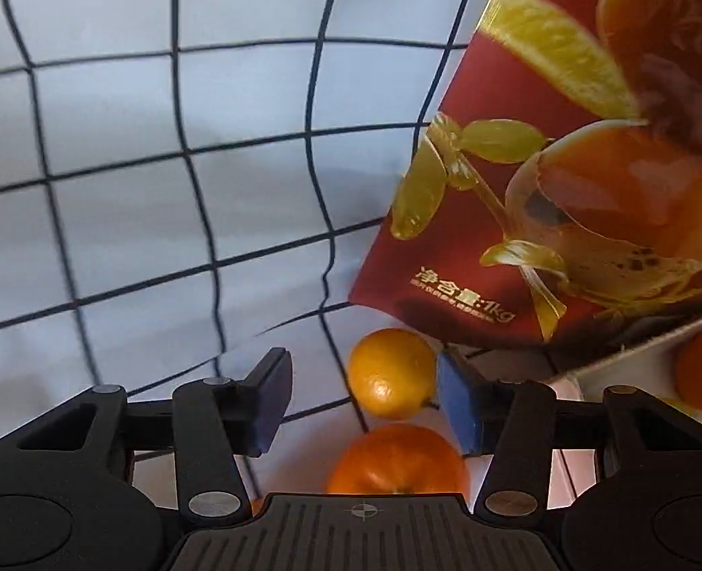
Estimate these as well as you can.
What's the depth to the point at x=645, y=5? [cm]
Around 7.9 centimeters
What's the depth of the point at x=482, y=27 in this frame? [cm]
Around 10.3 centimeters
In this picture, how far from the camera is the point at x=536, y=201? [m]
Around 0.135 meters
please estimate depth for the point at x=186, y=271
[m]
Around 0.155 meters
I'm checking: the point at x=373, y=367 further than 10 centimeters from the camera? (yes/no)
Yes
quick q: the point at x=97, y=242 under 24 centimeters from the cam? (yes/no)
Yes
